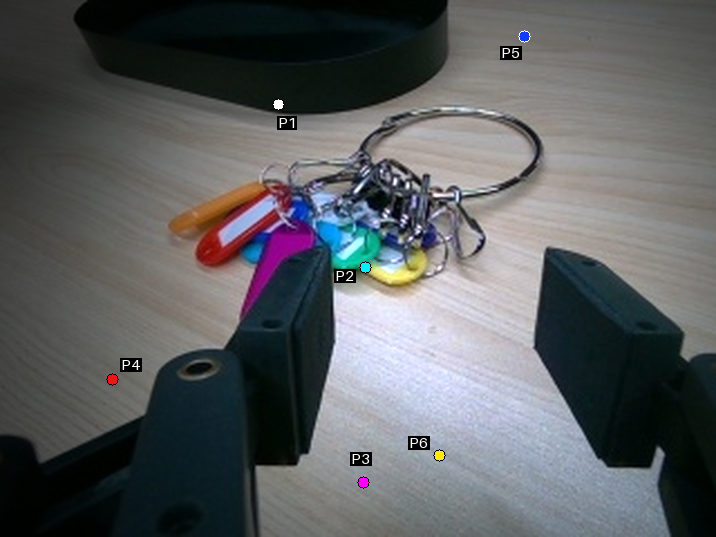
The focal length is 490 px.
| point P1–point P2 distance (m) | 0.146 |
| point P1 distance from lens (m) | 0.282 |
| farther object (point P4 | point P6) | point P4 |
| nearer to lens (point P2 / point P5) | point P2 |
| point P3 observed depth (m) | 0.133 |
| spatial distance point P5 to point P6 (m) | 0.293 |
